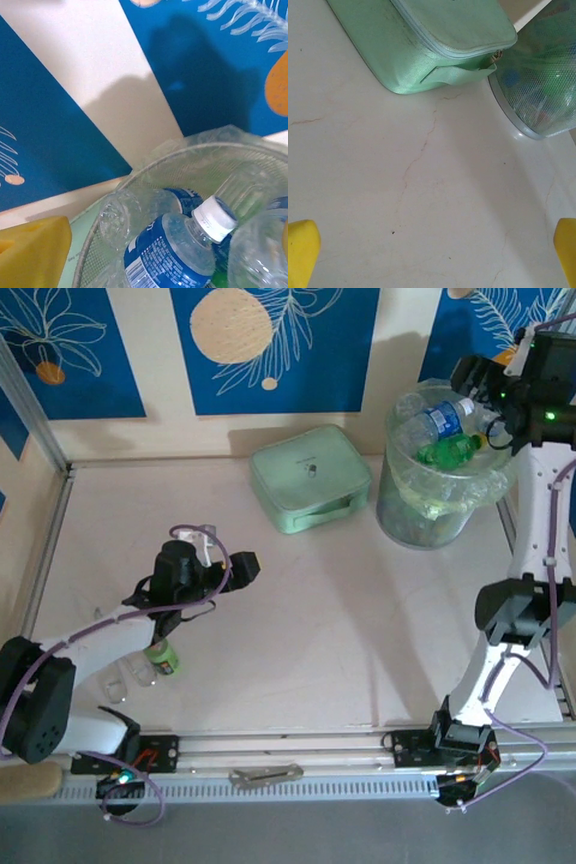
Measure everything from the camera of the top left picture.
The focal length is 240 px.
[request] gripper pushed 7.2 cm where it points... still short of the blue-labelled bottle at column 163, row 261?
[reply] No
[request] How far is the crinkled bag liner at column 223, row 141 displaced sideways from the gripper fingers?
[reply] Right 5.3 cm
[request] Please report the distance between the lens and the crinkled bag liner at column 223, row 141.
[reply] Around 26.7 cm
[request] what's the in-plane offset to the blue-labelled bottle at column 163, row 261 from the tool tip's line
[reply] Left 0.9 cm and down 7.6 cm
